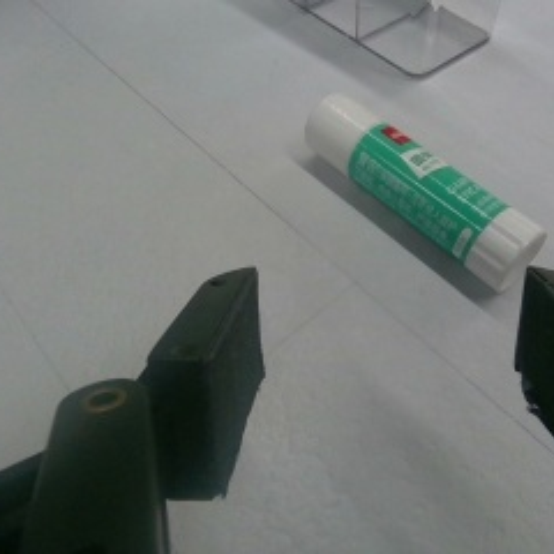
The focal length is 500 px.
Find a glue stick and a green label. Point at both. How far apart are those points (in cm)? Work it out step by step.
Glue stick: at (481, 229), depth ≈ 16.1 cm
Green label: at (402, 174), depth ≈ 17.4 cm
Offset in the image plane ≈ 3.1 cm
Depth offset = 17.4 - 16.1 = 1.3 cm
Total distance = sqrt(offset in the image plane^2 + depth offset^2) = sqrt(3.1^2 + 1.3^2) = 3.4 cm
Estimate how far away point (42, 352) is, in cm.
16.2
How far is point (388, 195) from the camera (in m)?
0.179
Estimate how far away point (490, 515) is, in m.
0.137
